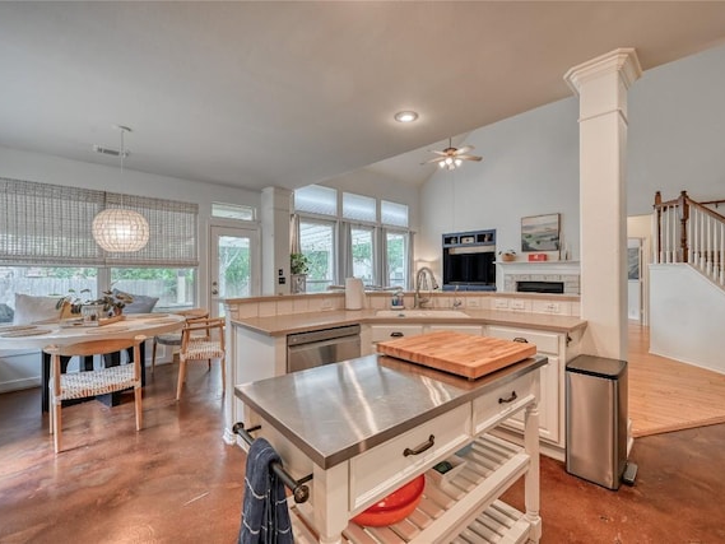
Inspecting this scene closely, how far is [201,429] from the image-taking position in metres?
2.55

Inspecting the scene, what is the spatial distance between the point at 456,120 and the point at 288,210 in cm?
325

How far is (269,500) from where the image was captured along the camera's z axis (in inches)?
30.3

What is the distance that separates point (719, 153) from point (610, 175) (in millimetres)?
5071

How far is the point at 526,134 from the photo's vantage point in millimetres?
6654

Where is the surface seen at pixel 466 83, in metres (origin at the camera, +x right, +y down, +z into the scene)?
(0.73, -1.32, 2.28)

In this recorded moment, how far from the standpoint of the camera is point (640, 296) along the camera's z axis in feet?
20.7

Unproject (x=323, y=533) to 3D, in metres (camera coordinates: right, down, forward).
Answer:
(-0.08, 0.56, 0.71)

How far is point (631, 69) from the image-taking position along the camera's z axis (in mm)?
2034

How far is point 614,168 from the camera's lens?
6.41ft

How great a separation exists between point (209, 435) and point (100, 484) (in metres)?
0.66

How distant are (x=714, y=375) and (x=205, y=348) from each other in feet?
17.8

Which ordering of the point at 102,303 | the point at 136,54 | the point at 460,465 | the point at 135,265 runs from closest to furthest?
the point at 460,465
the point at 136,54
the point at 102,303
the point at 135,265

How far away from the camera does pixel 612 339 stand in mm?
1974

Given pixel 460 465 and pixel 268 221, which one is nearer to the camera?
pixel 460 465

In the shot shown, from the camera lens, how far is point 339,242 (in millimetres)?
6797

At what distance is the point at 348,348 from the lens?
7.44 feet

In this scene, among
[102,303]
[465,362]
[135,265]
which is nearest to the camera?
[465,362]

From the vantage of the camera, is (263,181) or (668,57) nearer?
(668,57)

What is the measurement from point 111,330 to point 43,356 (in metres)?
0.87

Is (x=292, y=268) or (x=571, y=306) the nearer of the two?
(x=571, y=306)

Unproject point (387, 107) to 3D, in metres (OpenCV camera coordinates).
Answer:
(0.21, -1.32, 2.64)

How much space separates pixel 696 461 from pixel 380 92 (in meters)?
3.19
